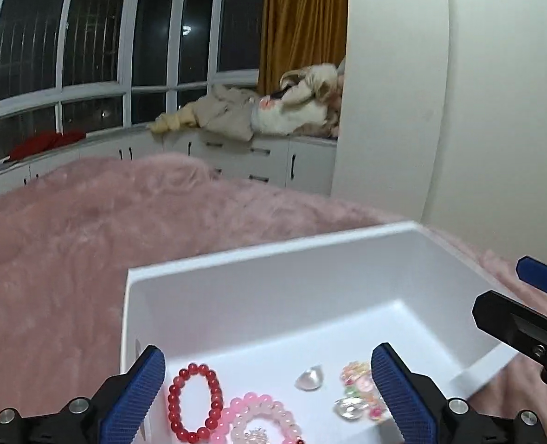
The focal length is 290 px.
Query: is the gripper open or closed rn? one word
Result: open
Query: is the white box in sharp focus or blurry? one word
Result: sharp
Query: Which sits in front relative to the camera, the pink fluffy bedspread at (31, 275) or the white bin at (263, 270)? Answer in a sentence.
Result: The white bin is closer to the camera.
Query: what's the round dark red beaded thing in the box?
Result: a red bead bracelet
